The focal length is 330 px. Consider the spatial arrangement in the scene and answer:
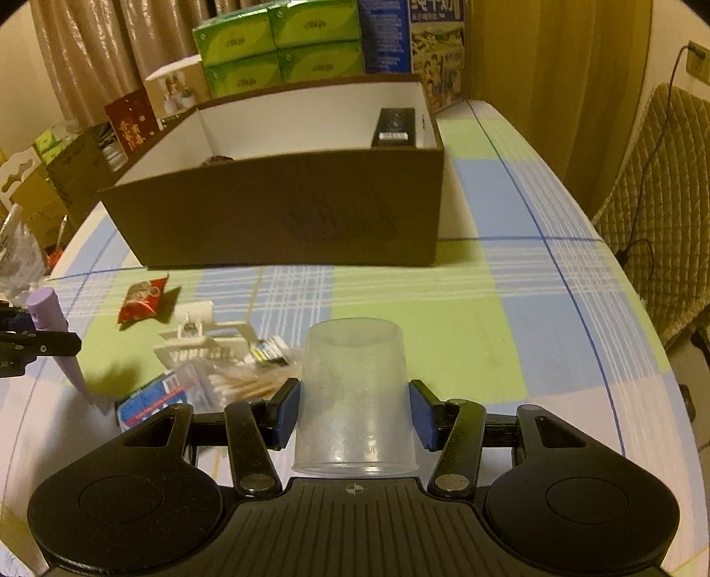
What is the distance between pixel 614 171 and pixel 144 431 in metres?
1.088

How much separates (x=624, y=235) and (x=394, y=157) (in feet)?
2.517

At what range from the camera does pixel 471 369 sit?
0.755 feet

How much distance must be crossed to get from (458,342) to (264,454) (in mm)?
205

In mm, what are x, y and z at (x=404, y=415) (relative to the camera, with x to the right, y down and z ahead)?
(19, 42, 123)

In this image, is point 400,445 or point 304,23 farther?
point 304,23

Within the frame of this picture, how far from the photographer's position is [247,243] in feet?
0.977

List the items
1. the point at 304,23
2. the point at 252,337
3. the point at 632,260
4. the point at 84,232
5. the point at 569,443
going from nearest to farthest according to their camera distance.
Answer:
the point at 569,443
the point at 252,337
the point at 304,23
the point at 84,232
the point at 632,260

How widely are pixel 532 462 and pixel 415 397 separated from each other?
65 mm

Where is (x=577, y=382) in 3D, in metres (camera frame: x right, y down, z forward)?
(0.171, 0.058, 0.208)

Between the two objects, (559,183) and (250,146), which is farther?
(250,146)

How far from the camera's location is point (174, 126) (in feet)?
1.186

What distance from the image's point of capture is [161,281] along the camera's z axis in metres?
0.300

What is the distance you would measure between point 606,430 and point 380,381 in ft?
0.634

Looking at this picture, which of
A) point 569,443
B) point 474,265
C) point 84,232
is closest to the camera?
point 569,443

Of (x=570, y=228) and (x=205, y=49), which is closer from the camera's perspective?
(x=570, y=228)

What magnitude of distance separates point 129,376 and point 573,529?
329mm

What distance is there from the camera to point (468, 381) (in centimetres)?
22.5

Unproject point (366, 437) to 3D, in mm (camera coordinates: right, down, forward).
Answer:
(4, 47, 114)

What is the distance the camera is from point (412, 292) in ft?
0.925

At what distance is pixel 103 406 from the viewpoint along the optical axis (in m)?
0.233

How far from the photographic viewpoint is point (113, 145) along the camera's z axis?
1060 mm

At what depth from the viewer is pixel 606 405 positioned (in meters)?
0.191
